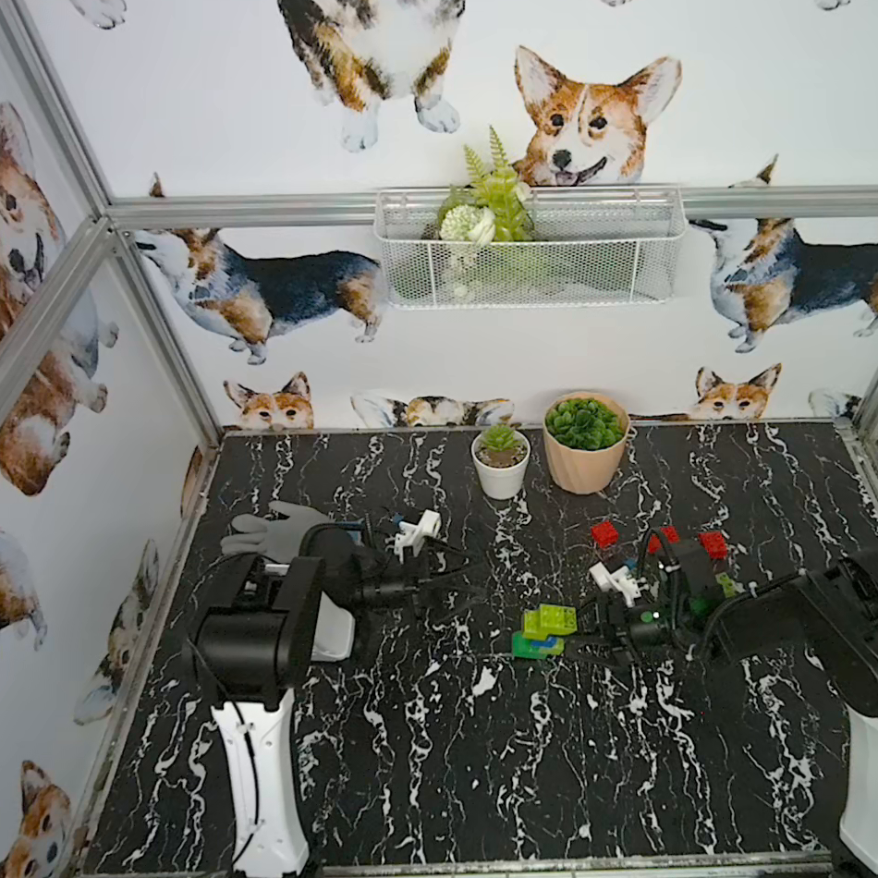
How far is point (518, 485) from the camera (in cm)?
113.5
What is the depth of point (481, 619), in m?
1.000
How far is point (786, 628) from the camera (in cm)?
65.2
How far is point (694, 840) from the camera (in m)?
0.811
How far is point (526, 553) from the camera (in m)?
1.072
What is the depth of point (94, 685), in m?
0.920
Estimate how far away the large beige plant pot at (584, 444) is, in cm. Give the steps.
Real size ≈ 13.1 cm
Edge pixels: (542, 444), (627, 444)
Size in pixels = 627 − 542 = 85 px
Focal length ≈ 690 px
Distance = focal length × real size ÷ size in pixels = 690 × 13.1 ÷ 85 = 106.3 cm
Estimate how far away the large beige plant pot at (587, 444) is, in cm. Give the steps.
Real size ≈ 17.1 cm
Edge pixels: (587, 391), (587, 497)
Size in pixels = 497 − 391 = 106 px
Distance = focal length × real size ÷ size in pixels = 690 × 17.1 ÷ 106 = 111.3 cm
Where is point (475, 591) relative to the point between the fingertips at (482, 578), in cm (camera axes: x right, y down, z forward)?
-1.2, 2.3, 4.1
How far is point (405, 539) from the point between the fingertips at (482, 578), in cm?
11.8
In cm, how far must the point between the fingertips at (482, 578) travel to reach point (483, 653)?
12.5
